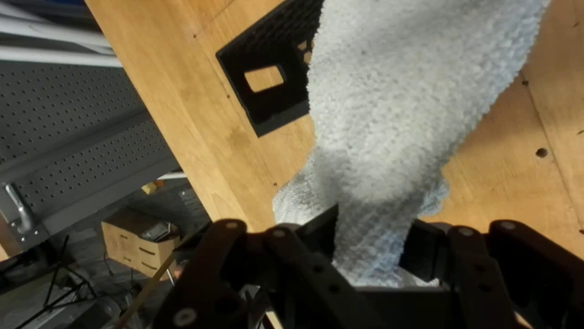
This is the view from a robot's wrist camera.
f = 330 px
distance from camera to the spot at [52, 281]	100.1 in
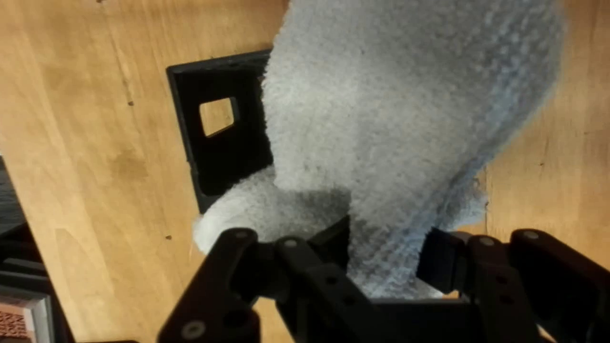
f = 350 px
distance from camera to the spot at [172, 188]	13.3 in
